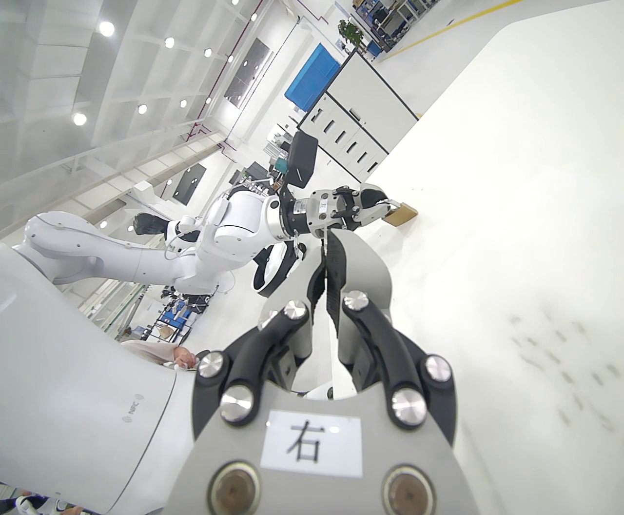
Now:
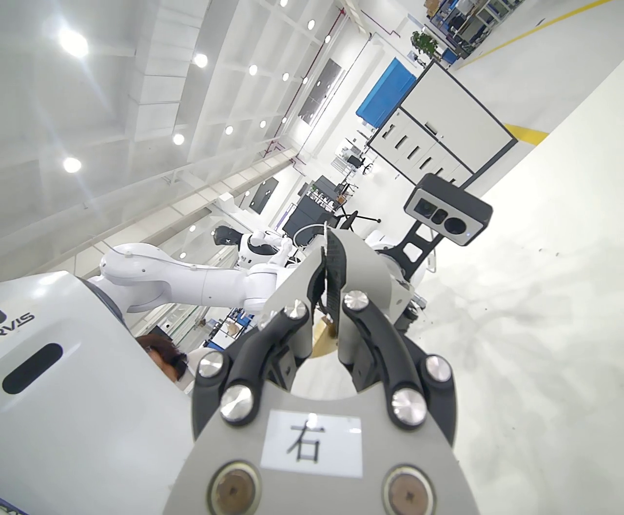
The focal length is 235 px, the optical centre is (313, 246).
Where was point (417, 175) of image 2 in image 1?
[345, 159]
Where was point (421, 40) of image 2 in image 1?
[348, 30]
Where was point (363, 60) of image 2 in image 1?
[292, 43]
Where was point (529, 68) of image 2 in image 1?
[435, 63]
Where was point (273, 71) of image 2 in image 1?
[194, 46]
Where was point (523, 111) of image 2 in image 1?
[429, 102]
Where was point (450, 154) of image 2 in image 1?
[372, 139]
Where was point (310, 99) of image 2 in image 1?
[237, 79]
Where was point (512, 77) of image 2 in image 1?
[422, 72]
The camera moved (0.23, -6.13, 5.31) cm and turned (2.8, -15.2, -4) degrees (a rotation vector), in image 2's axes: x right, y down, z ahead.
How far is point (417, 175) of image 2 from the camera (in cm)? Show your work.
Same point in image 1: (345, 159)
Lens distortion: small
Without the rotation = (345, 159) rotated by (-2.8, 15.2, 4) degrees = (418, 170)
Parallax in y = 170 - 175 = -5 px, too small to triangulate
Depth by eye ~ 195.7 cm
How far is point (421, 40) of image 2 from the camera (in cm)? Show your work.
Same point in image 1: (348, 30)
Lens distortion: too large to triangulate
Depth by eye ~ 464.5 cm
